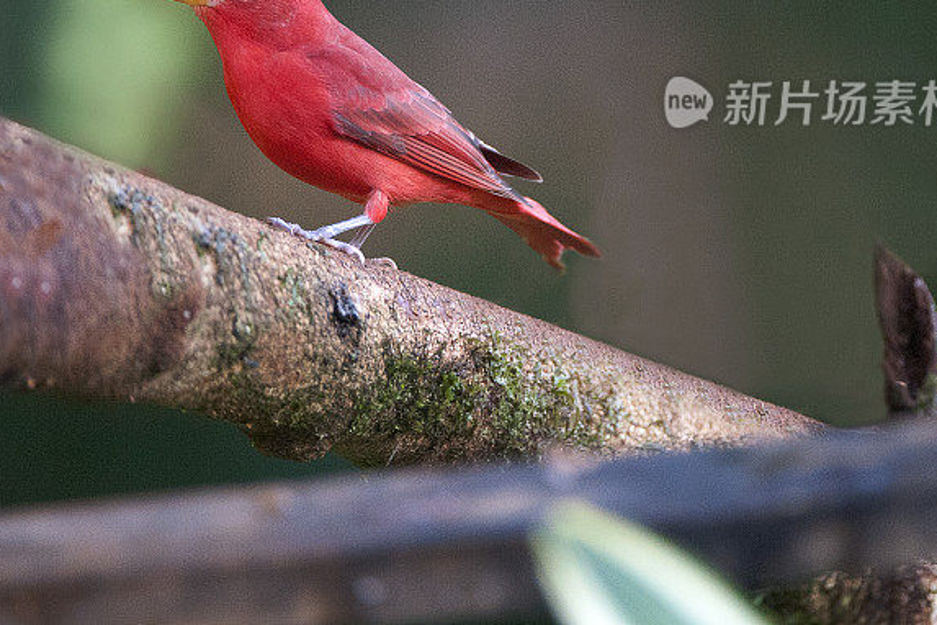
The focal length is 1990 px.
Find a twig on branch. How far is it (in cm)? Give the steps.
Pixel: (910, 341)
Edges: (880, 244), (926, 414)
Size in the image = √((926 - 880)² + (414 - 244)²) = 176 px
Actual size ≈ 5.5 cm
Depth = focal length × actual size / size in the image = 1990 × 5.5 / 176 = 62.2 cm
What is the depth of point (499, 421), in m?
0.598
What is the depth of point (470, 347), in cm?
59.0
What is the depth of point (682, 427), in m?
0.625
